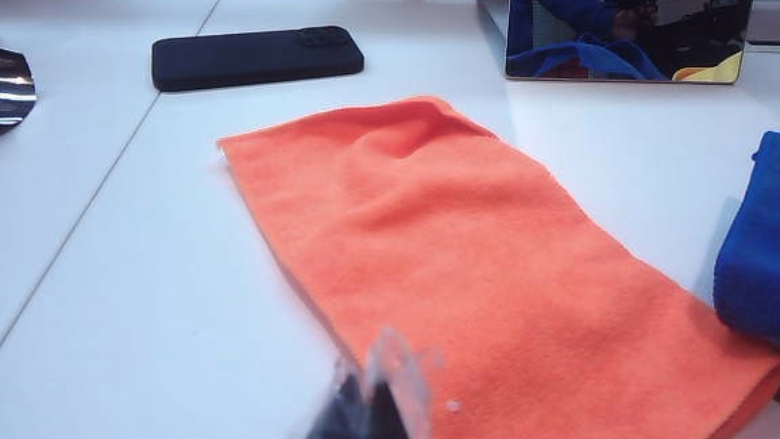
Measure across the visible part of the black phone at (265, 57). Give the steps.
Actual span ≈ 16.0 cm
Endpoints: (153, 66), (359, 50)
Span in the image = √((359 − 153)² + (66 − 50)²) = 207 px
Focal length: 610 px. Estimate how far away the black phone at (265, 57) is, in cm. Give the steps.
Depth = focal length × actual span / span in the image = 610 × 16.0 / 207 = 47.1 cm
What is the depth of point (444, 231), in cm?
31.5
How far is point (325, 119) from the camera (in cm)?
39.6
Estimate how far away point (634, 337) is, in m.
0.267
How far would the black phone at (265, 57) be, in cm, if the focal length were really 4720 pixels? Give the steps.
Depth = focal length × actual span / span in the image = 4720 × 16.0 / 207 = 364.8 cm
